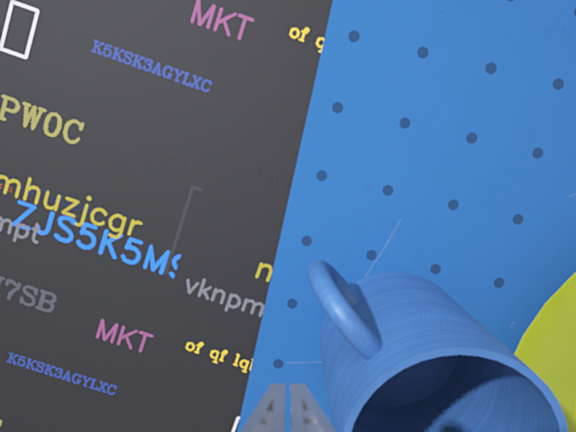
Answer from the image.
sideways move to the mug - Right by 4.8 cm
claw alignment to the spot at (544,227) - Right by 14.9 cm, then up by 1.5 cm
hand lateral shift for the spot at (81,327) - Left by 12.3 cm
the spot at (229,133) side relative to gripper (left/right) - Left
fingertip plane to the mug - 6.4 cm
the spot at (229,133) along-axis distance ahead of gripper - 15.5 cm
